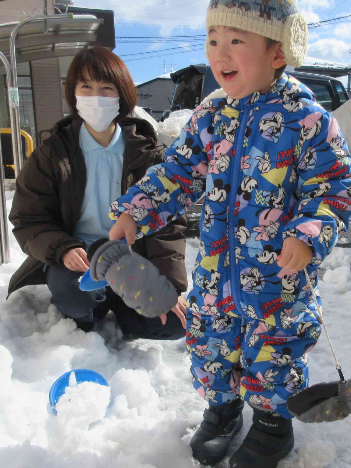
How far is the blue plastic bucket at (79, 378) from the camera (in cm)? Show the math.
Edge pixels: (49, 403), (102, 376)
Actual size ≈ 23.9 cm
Size in the image = √((102 - 49)² + (403 - 376)²) = 59 px
Focal length ≈ 430 px
Distance = focal length · actual size / size in the image = 430 · 23.9 / 59 = 174.2 cm
